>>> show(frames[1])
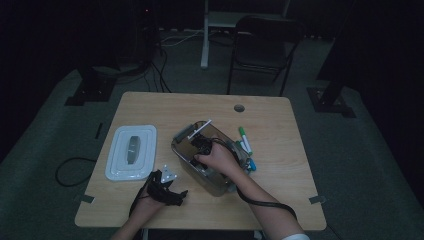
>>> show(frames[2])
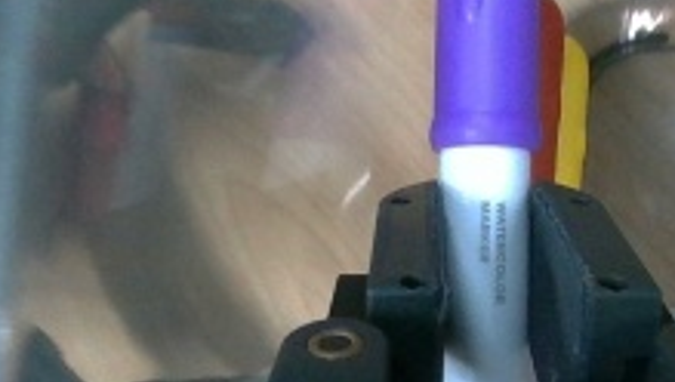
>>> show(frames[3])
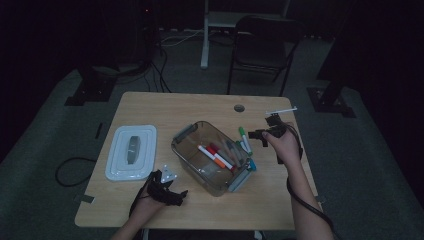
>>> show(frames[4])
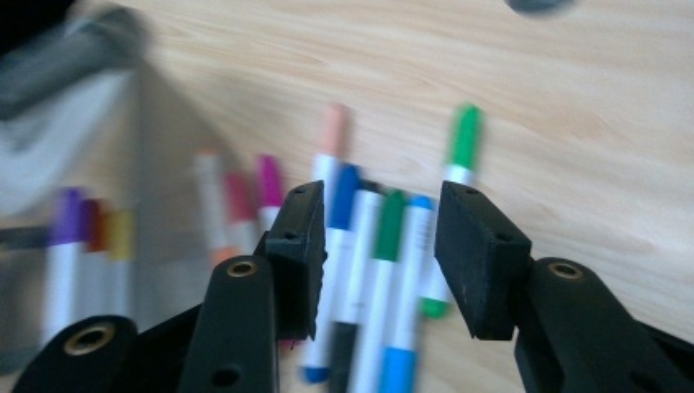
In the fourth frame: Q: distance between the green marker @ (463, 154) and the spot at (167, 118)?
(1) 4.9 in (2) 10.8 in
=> (2) 10.8 in
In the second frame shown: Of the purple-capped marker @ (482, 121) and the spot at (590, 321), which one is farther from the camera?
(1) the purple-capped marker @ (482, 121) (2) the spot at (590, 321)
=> (1) the purple-capped marker @ (482, 121)
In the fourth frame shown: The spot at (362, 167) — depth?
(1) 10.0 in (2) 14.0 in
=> (1) 10.0 in
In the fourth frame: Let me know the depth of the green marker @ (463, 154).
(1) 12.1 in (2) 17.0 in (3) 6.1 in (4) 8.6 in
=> (4) 8.6 in
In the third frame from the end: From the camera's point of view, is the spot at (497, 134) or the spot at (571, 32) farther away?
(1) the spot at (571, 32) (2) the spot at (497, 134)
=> (1) the spot at (571, 32)
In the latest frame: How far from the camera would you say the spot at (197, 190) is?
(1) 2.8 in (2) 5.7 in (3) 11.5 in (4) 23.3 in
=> (3) 11.5 in
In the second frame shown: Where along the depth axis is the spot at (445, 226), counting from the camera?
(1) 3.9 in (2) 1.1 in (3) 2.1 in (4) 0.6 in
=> (1) 3.9 in
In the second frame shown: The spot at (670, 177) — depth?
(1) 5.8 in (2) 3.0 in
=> (1) 5.8 in
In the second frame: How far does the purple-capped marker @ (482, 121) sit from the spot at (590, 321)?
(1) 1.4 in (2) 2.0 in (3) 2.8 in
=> (1) 1.4 in
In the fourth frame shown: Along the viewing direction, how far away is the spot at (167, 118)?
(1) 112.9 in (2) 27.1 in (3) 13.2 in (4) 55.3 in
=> (3) 13.2 in
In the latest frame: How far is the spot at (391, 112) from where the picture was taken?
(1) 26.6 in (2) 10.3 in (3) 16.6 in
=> (2) 10.3 in
